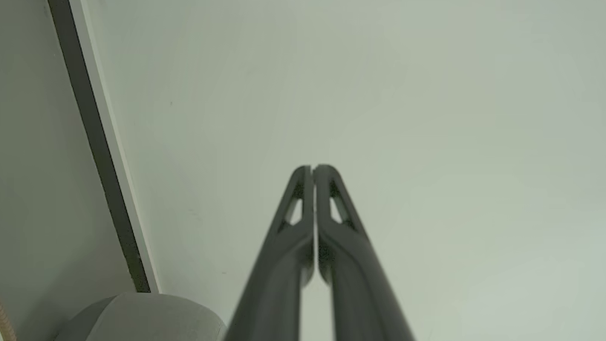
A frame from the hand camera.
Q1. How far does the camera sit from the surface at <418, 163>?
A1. 78.4 centimeters

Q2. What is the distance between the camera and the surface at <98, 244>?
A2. 85.2 centimeters

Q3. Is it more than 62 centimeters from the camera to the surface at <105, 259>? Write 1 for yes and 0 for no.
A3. 1

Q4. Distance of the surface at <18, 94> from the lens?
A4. 59.2 centimeters

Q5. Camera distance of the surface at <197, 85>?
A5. 71.2 centimeters

